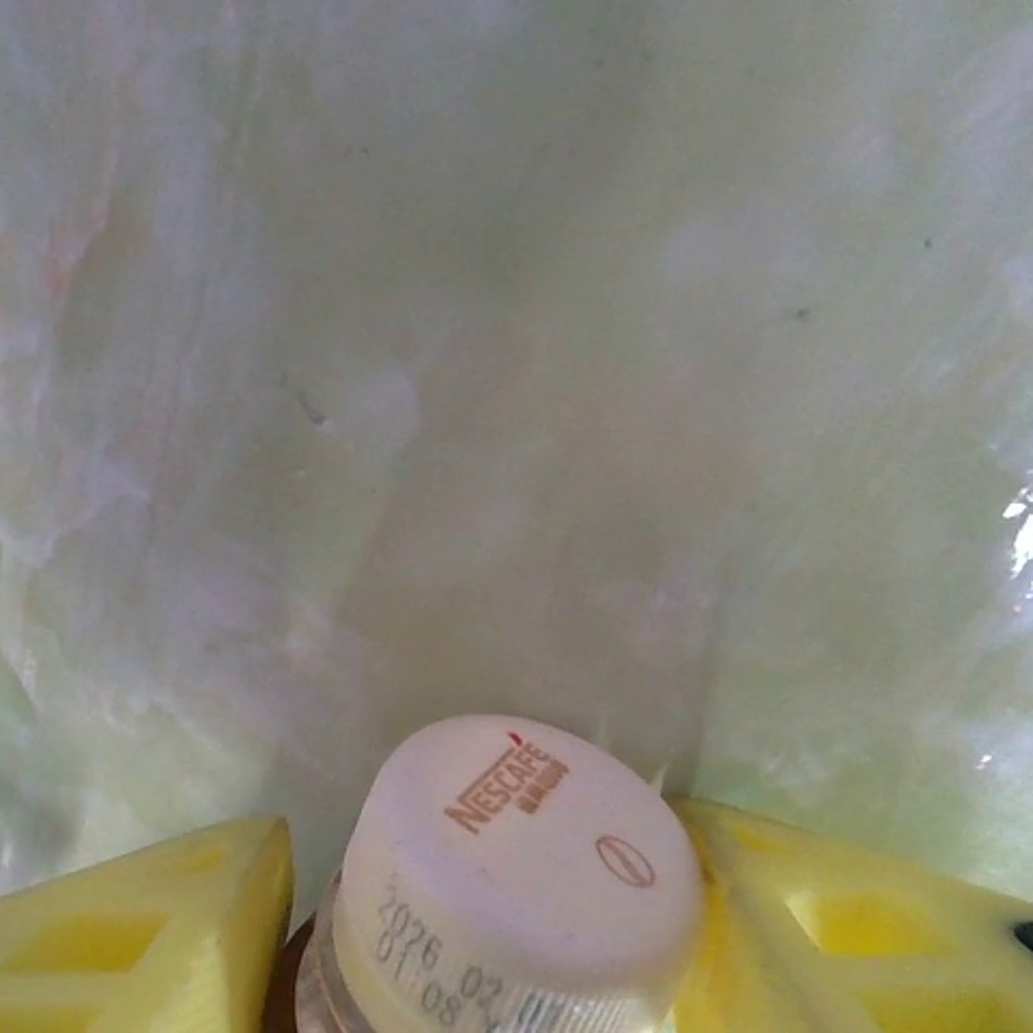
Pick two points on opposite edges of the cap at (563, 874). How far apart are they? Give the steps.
Actual span ≈ 3.1 cm
Endpoints: (343, 874), (698, 874)
Span in the image = 698 - 343 = 355 px
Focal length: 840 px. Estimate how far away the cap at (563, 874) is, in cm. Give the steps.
Depth = focal length · actual span / span in the image = 840 · 3.1 / 355 = 7.3 cm
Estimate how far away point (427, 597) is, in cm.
8.8
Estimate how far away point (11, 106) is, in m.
0.08
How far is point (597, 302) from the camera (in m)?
0.07
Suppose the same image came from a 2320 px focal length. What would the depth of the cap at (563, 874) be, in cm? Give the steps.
Depth = focal length · actual span / span in the image = 2320 · 3.1 / 355 = 20.3 cm
